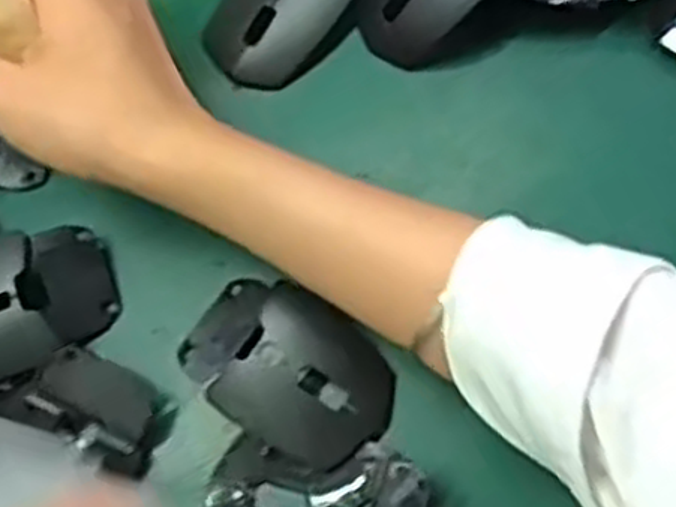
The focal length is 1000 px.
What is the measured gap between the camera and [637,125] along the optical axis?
0.422 meters

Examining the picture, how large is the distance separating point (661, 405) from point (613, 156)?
0.148 meters

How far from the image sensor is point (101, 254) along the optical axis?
429mm

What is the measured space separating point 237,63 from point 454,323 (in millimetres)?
173

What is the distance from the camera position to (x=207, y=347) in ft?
1.340

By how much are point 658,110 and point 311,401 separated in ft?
0.624

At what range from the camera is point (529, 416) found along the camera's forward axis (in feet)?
1.090

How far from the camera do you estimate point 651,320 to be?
1.067 feet

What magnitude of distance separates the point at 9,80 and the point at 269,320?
12.9 cm

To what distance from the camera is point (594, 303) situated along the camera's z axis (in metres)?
0.319

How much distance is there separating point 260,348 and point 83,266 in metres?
0.085

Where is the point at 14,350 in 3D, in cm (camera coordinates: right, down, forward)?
(-11.8, 3.5, 40.8)

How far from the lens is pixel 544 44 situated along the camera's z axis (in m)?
0.427

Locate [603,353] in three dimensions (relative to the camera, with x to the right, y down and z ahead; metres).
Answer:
(0.085, 0.032, 0.313)

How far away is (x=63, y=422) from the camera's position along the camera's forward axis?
0.403m

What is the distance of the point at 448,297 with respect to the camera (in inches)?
13.22

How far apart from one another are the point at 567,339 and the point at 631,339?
0.088ft

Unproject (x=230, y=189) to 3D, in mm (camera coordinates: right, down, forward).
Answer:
(-36, -23, 368)
